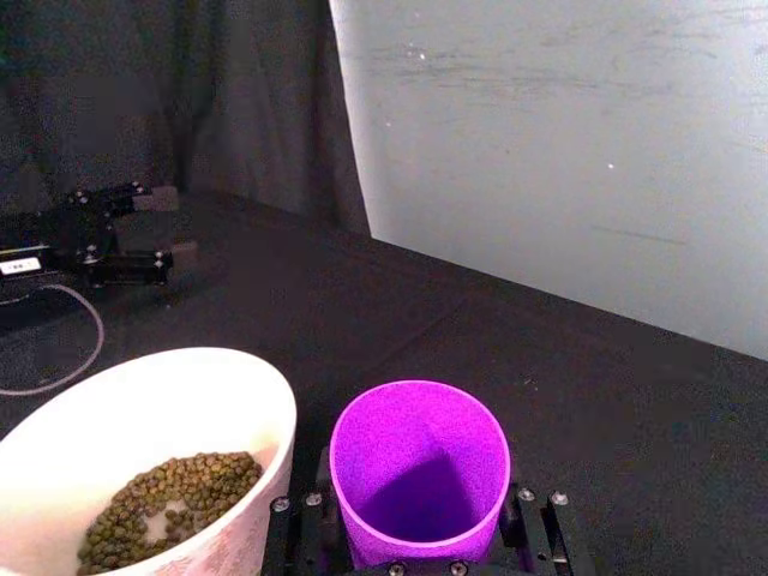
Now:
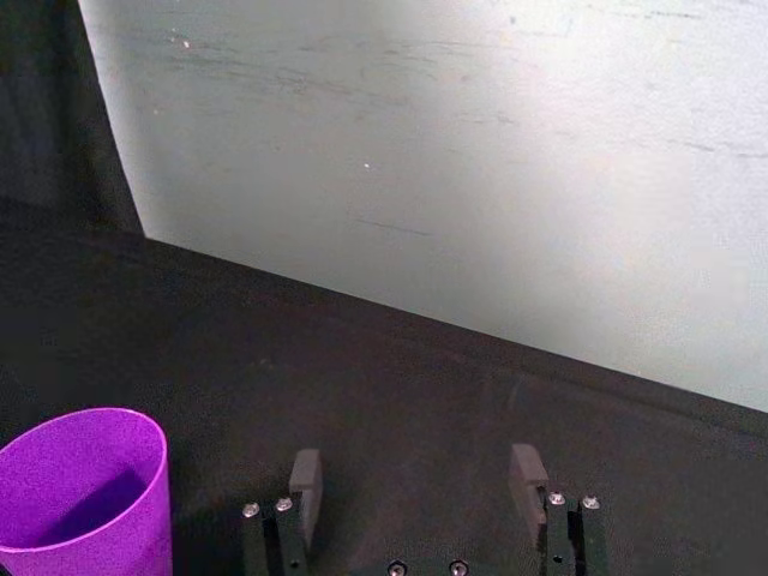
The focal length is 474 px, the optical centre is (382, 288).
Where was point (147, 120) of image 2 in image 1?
[379, 132]
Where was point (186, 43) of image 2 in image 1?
[422, 55]
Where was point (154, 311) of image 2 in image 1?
[408, 318]
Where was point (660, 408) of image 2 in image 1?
out of view
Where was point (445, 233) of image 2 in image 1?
[710, 241]
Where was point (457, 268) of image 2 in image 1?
[723, 283]
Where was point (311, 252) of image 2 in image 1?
[536, 259]
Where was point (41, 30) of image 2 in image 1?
[303, 62]
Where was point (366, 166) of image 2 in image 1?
[609, 166]
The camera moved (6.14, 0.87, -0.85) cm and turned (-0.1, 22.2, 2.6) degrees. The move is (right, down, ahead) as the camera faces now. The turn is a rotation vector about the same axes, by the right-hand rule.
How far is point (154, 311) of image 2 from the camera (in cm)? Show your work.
In image 1: (408, 318)
Lens distortion: small
With the camera's turn undone = (408, 318) rotated by (0.1, -22.2, -2.6) degrees = (220, 322)
Disparity in x = 220 - 154 = 66 px
Pixels from centre = 220 - 382 = -162 px
Depth = (focal length · move right - pixels from centre · move ahead) / disparity = (474 · 6.14 - (-162) · (-0.85)) / 66 = (2910.36 - 137.7) / 66 = 2772.66 / 66 = 42.0 cm
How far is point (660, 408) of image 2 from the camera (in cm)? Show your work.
In image 1: out of view, so can't triangulate
Depth ≈ 34.9 cm
